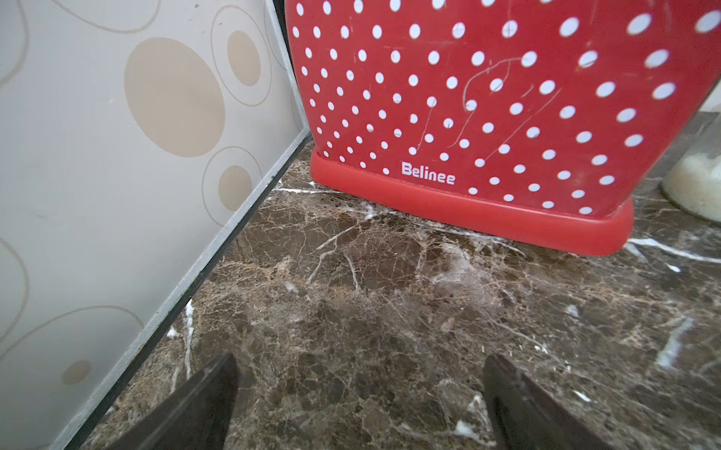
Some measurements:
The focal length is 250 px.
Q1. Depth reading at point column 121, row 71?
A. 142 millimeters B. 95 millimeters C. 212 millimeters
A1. C

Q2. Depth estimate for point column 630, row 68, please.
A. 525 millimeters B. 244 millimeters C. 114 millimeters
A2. C

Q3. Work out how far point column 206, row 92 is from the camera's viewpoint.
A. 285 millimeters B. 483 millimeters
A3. A

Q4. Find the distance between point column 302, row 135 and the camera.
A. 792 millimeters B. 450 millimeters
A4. B

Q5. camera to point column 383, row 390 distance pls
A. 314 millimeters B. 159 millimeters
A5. B

